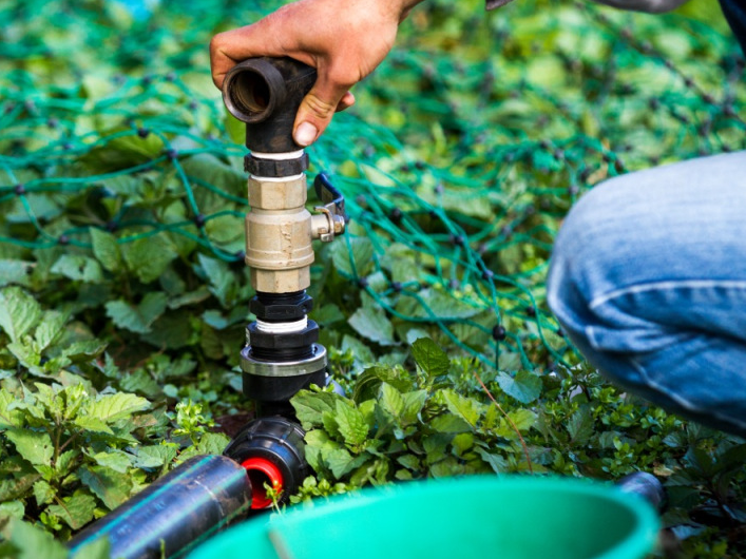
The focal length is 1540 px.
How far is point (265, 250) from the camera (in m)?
1.273
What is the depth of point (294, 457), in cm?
123.6
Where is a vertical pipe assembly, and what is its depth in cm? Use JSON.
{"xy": [279, 268], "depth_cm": 127.3}
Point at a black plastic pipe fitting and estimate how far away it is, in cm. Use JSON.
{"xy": [267, 99], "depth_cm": 123.5}
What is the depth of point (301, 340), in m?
1.290
